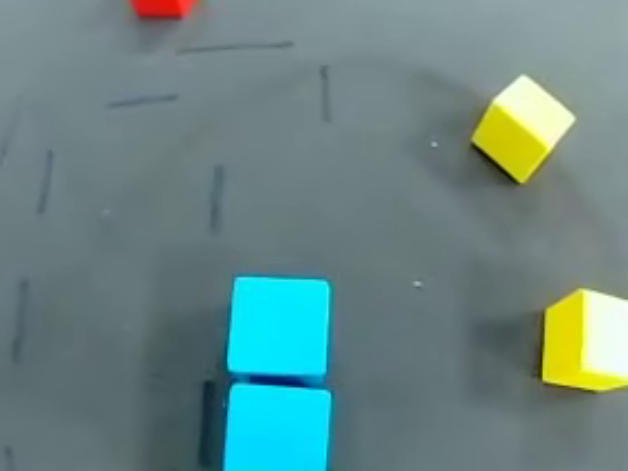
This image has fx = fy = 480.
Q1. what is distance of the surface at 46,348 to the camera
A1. 16.5 centimetres

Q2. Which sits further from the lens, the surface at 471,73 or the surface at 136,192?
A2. the surface at 471,73

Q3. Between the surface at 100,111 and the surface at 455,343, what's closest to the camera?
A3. the surface at 455,343

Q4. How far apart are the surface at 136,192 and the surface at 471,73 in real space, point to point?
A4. 17.4 centimetres

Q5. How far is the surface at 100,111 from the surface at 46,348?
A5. 11.8 centimetres

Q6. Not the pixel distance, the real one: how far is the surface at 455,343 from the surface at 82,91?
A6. 21.6 centimetres

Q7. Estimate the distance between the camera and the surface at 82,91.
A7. 22.1 centimetres

